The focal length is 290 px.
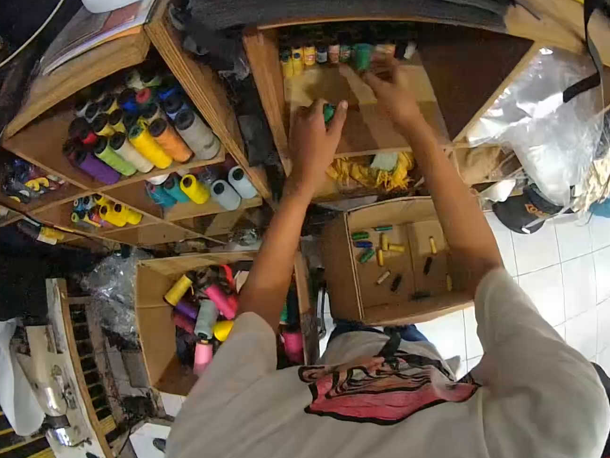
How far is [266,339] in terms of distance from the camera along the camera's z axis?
36.3 cm

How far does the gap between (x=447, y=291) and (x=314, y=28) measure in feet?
2.819

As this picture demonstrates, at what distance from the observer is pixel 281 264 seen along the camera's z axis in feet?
1.315

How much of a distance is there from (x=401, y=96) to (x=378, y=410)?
40.3cm

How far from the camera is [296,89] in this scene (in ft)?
1.797

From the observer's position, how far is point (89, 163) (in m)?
0.413

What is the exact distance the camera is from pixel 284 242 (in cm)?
40.4

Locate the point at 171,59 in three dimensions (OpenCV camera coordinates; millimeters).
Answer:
(-161, -192, 268)

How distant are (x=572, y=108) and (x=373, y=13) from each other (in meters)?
0.540

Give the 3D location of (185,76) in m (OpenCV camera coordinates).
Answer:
(-0.156, -0.188, 0.307)

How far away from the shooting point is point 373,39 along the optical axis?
1.641 ft

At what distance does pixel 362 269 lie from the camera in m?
0.935

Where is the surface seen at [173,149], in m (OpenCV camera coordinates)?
(-0.231, -0.132, 0.450)

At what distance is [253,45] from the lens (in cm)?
26.5

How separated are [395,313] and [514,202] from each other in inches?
36.49

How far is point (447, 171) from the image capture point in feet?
1.173
